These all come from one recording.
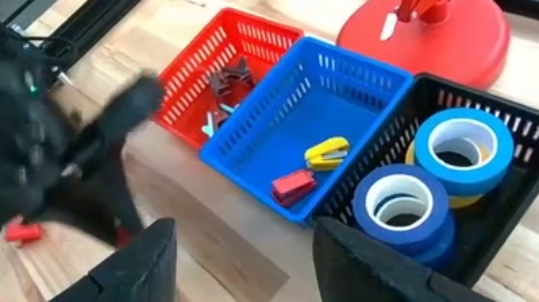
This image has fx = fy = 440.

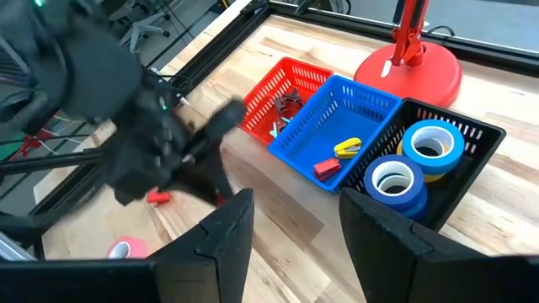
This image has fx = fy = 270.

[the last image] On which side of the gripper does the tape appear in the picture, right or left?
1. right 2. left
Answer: 1
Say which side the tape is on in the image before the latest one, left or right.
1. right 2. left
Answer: 1
